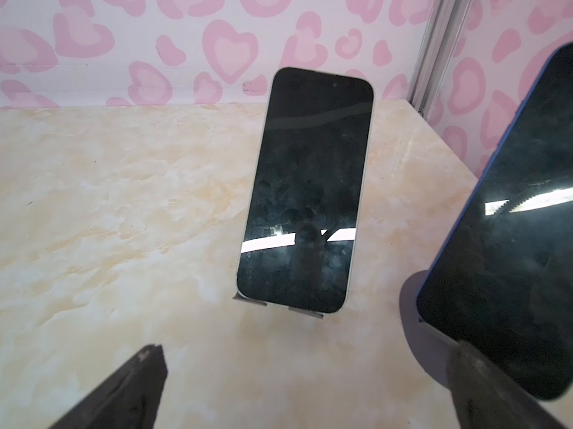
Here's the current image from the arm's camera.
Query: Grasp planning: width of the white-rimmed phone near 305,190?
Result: 2.7 inches
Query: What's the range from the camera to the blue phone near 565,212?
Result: 5.1 inches
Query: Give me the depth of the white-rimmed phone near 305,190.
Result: 7.4 inches
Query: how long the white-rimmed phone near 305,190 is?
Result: 5.7 inches
